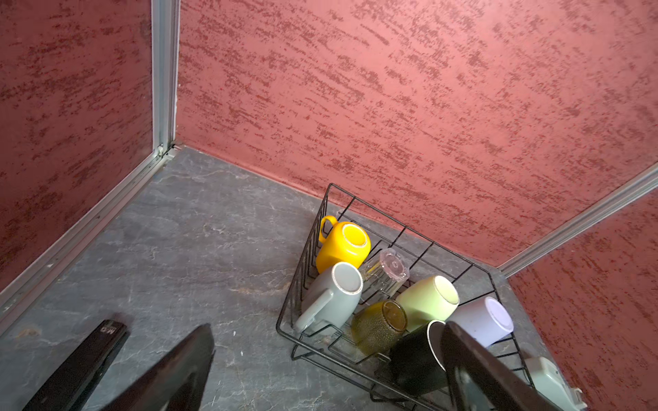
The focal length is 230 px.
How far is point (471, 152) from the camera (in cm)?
58.9
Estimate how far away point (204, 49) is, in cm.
46.5
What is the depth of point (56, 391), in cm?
21.7
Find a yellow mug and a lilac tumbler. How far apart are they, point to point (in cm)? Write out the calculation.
Yellow mug: pixel (345, 244), depth ~ 40.8 cm
Lilac tumbler: pixel (483, 317), depth ~ 41.4 cm
Gap in the image plane ~ 27.7 cm
Depth gap = 41.4 - 40.8 = 0.6 cm
Distance = sqrt(gap in the image plane**2 + depth gap**2) = sqrt(27.7**2 + 0.6**2) = 27.7 cm
